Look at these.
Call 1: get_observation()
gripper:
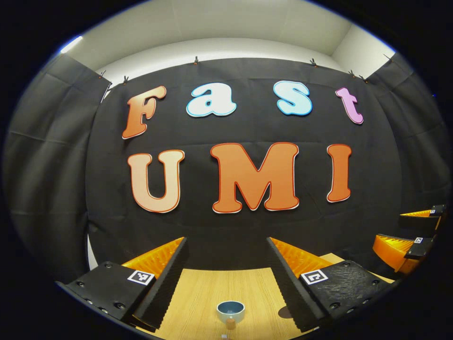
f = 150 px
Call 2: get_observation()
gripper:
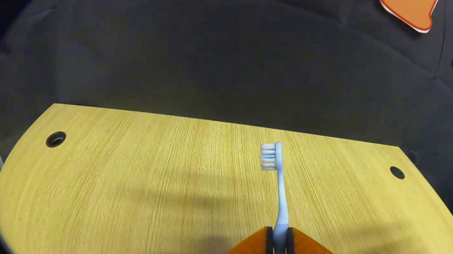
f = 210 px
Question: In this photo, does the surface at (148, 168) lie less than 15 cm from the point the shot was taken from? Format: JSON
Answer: {"value": false}

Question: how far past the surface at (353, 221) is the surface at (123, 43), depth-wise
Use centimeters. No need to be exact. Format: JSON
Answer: {"value_cm": 6}

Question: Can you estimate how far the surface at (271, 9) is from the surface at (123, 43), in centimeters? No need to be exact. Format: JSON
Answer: {"value_cm": 27}

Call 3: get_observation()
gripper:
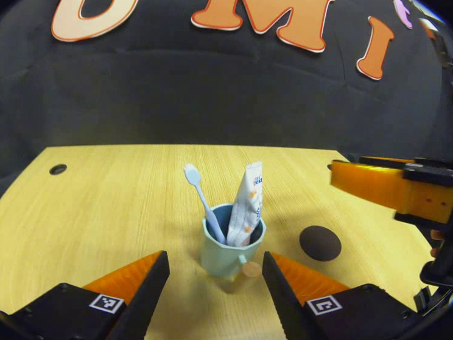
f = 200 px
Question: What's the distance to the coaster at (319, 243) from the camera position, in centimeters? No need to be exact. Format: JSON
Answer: {"value_cm": 34}

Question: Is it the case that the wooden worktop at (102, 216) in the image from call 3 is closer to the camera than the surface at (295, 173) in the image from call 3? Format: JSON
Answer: {"value": true}

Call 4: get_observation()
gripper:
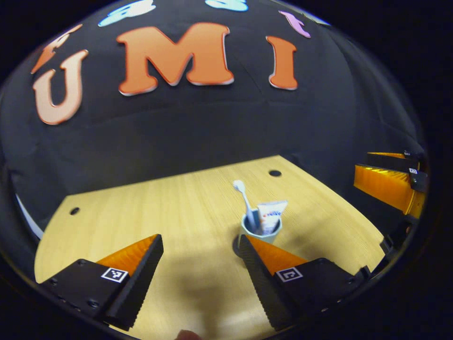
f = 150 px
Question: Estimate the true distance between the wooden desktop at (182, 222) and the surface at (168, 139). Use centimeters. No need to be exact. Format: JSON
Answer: {"value_cm": 29}

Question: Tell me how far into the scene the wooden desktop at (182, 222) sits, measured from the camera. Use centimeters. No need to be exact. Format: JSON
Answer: {"value_cm": 36}

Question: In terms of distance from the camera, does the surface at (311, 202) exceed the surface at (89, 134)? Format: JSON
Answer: {"value": true}

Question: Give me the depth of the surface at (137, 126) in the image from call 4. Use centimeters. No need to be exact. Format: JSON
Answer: {"value_cm": 37}

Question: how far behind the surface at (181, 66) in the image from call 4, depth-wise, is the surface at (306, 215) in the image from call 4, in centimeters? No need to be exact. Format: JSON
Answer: {"value_cm": 7}

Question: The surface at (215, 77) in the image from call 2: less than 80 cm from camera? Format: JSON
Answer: {"value": true}

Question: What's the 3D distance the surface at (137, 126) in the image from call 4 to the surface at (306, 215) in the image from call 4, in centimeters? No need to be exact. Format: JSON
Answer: {"value_cm": 58}

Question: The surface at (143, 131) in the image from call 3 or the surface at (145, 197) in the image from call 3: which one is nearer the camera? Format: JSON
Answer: {"value": "surface at (145, 197) in the image from call 3"}

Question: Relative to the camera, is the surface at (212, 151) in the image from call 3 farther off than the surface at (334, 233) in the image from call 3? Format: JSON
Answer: {"value": true}

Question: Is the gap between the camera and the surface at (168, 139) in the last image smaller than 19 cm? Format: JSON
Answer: {"value": false}

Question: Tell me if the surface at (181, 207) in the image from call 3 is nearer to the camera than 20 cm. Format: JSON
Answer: {"value": false}

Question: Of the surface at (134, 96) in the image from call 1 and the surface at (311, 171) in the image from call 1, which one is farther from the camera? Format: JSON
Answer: {"value": "surface at (134, 96) in the image from call 1"}

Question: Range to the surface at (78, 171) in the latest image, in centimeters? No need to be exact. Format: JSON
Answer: {"value_cm": 33}

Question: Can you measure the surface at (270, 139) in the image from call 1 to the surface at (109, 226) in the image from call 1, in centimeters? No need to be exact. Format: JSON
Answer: {"value_cm": 101}

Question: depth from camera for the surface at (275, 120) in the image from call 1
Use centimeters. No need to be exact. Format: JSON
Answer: {"value_cm": 61}

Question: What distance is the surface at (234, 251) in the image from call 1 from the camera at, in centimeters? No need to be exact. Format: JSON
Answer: {"value_cm": 59}

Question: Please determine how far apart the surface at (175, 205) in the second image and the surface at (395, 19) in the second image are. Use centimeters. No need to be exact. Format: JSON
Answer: {"value_cm": 55}

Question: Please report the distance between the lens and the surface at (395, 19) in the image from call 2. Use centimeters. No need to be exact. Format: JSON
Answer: {"value_cm": 24}

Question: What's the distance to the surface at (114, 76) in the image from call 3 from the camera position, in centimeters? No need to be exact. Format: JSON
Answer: {"value_cm": 37}

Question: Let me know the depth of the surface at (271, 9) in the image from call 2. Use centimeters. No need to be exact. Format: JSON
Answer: {"value_cm": 28}

